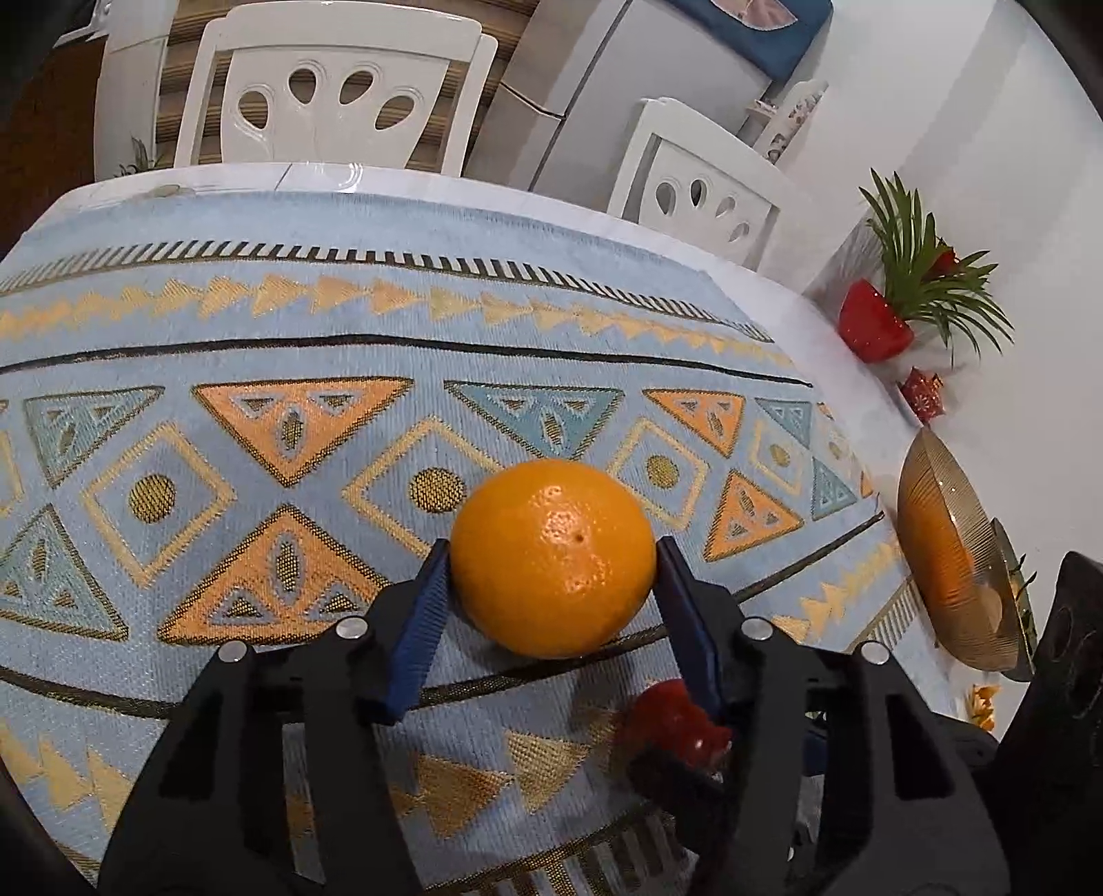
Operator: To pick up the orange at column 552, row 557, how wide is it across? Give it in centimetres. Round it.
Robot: 5 centimetres, roughly.
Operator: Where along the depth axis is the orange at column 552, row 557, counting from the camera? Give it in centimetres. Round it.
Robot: About 10 centimetres.
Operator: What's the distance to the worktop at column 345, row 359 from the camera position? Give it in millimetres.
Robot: 148 millimetres, roughly.
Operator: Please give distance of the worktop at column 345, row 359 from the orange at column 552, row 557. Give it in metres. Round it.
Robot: Straight line: 0.11 metres.
